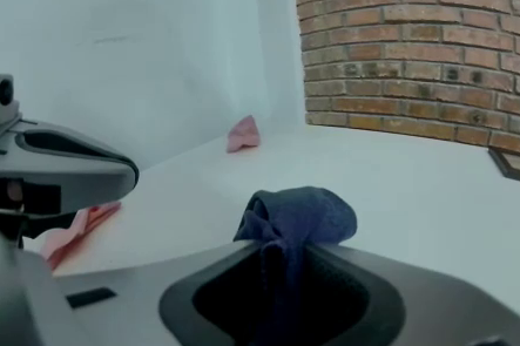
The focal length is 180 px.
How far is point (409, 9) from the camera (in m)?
0.365
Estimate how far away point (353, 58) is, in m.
0.520
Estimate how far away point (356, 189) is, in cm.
20.6
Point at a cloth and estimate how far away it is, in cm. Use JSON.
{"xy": [244, 135], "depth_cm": 38.6}
